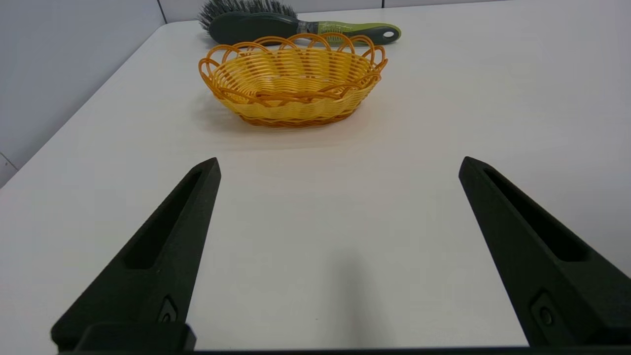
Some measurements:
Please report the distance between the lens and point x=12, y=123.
About 31.3 cm.
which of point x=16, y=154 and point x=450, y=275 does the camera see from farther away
Point x=16, y=154.
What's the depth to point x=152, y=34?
About 56.3 cm.
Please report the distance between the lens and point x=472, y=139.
About 29.2 cm.
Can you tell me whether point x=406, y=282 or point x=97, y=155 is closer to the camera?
Point x=406, y=282.
